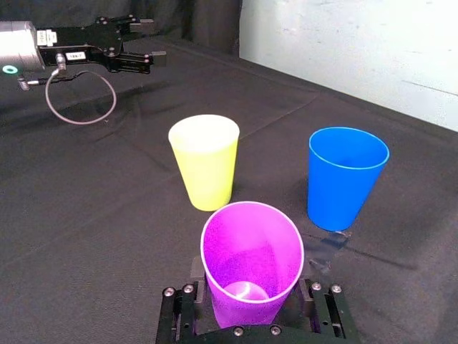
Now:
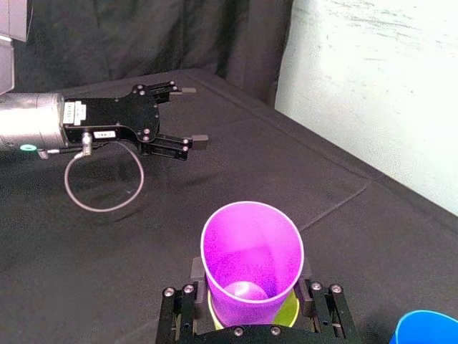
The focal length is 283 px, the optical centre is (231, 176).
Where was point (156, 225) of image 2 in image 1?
[132, 139]
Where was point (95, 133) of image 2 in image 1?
[67, 55]
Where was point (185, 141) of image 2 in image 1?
[146, 55]
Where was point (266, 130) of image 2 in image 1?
[228, 71]
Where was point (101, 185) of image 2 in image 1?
[82, 120]
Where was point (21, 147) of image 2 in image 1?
[3, 68]
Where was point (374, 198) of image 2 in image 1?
[322, 105]
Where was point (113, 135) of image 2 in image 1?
[83, 56]
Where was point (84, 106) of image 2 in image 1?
[55, 33]
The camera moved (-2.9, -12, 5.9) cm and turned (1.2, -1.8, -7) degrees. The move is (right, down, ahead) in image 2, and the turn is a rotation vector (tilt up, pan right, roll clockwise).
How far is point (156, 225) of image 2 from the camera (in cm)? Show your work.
Same point in image 1: (132, 139)
Lens distortion: small
With the camera's turn undone = (132, 139) rotated by (-1.2, 1.8, 7) degrees = (147, 134)
Shift in y = 134 - 225 = -91 px
Pixels from centre = 134 - 176 = -42 px
Depth = (focal length · move down - pixels from centre · move ahead) / shift = (283 · (-12) - (-42) · 5.9) / (-91) = (-3396 - (-247.8)) / (-91) = -3148.2 / (-91) = 34.6 cm
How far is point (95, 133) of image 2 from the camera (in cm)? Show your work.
Same point in image 1: (67, 55)
Lens distortion: small
With the camera's turn undone = (67, 55) rotated by (-1.2, 1.8, 7) degrees = (95, 46)
Shift in y = 46 - 133 = -87 px
Pixels from centre = 46 - 176 = -130 px
Depth = (focal length · move down - pixels from centre · move ahead) / shift = (283 · (-12) - (-130) · 5.9) / (-87) = (-3396 - (-767)) / (-87) = -2629 / (-87) = 30.2 cm
